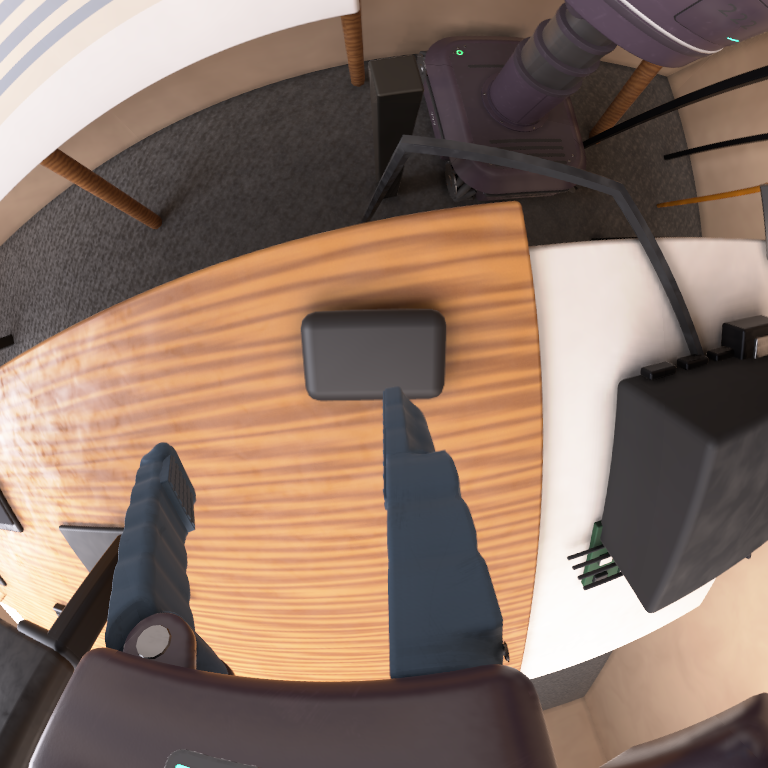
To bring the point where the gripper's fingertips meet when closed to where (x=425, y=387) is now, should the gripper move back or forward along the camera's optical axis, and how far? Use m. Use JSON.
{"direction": "forward", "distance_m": 0.147}

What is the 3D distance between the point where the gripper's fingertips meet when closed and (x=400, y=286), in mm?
185

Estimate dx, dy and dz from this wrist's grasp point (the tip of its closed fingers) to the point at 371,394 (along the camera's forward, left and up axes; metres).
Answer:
(0.150, 0.014, 0.009)

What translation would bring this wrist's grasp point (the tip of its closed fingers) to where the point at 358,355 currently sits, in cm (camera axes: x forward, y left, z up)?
(13.6, 2.5, 4.5)

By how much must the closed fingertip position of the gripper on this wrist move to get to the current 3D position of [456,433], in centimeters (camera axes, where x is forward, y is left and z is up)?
(19.9, -7.9, -3.6)

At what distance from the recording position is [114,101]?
336 millimetres

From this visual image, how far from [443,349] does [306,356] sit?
129 mm

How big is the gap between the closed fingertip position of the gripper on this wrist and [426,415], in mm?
197

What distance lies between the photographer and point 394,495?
3.88 inches

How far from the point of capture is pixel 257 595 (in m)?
0.493

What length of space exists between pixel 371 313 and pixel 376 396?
0.079 metres

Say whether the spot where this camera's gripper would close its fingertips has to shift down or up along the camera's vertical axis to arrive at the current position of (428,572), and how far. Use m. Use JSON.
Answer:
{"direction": "down", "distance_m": 0.021}

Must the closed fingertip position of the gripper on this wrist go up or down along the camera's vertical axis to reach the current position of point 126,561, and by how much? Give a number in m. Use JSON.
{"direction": "down", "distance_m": 0.040}

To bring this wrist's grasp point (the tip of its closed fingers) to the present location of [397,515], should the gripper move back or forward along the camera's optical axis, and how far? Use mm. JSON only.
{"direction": "back", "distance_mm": 103}

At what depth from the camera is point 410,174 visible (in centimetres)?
95.9

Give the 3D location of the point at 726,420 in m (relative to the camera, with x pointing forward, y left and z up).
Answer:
(0.236, -0.337, -0.036)

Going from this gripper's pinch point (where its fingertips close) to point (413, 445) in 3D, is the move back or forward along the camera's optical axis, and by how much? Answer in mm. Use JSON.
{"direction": "back", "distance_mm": 61}

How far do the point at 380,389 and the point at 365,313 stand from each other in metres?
0.073

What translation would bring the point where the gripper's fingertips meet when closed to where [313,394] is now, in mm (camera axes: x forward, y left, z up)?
(151, 71, 9)

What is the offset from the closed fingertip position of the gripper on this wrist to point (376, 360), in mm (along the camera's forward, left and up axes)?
(137, 9, 41)
